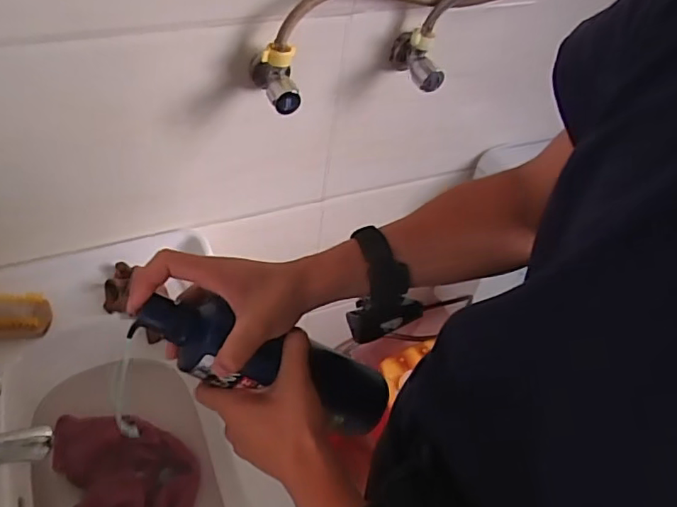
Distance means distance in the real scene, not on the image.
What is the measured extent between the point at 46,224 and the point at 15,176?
8.3 centimetres

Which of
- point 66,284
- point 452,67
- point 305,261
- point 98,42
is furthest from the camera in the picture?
point 452,67

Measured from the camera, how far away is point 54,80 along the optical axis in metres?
0.577

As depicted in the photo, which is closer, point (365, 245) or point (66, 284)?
point (365, 245)

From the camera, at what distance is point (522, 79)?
3.035ft

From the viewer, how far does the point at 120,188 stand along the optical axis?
71.6 centimetres

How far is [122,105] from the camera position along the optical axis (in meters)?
0.634

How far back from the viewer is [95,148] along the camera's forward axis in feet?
2.171

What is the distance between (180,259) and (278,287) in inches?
3.51

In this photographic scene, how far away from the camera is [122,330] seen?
2.417 feet

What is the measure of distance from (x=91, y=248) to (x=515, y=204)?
0.567 m

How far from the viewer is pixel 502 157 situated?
38.15 inches

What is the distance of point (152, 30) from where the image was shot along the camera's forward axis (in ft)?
1.897

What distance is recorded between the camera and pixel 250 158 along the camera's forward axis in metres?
0.765

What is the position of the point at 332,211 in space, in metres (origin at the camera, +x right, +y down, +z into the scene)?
(-0.011, -0.071, 0.919)

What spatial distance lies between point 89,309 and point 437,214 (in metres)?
0.509

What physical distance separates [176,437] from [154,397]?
6.2 centimetres

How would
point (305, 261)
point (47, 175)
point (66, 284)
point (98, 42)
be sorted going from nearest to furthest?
point (305, 261) → point (98, 42) → point (47, 175) → point (66, 284)

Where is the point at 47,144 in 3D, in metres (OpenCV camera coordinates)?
(-0.345, -0.129, 0.633)

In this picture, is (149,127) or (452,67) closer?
(149,127)

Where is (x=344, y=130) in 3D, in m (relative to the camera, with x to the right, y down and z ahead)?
(0.009, -0.179, 0.802)

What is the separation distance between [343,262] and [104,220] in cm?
42.0
